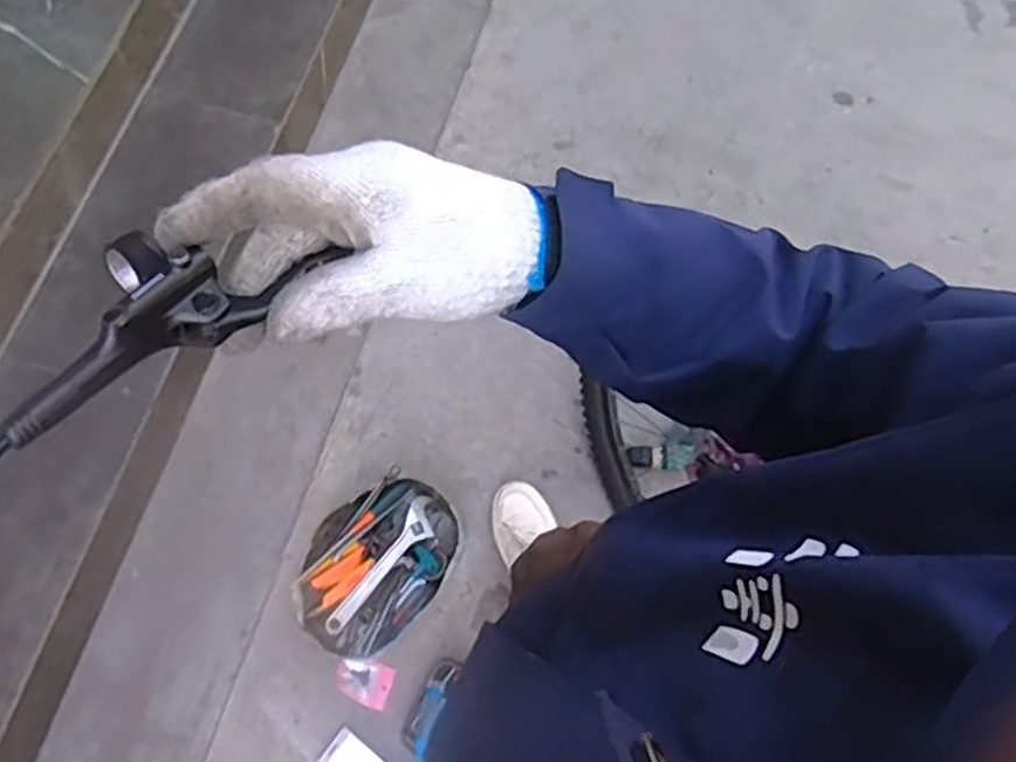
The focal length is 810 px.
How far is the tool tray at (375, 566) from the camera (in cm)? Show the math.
Endpoints: (439, 492), (309, 634)
Physical span ≈ 32.9 cm
Apparent span = √((439 − 309)² + (634 − 492)²) = 193 px
Distance from the camera = focal length × physical span / apparent span = 810 × 32.9 / 193 = 138.1 cm
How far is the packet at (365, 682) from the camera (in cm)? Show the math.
Endpoints: (336, 670), (391, 690)
Physical span ≈ 9.9 cm
Apparent span = √((391 − 336)² + (690 − 670)²) = 59 px
Distance from the camera = focal length × physical span / apparent span = 810 × 9.9 / 59 = 135.9 cm
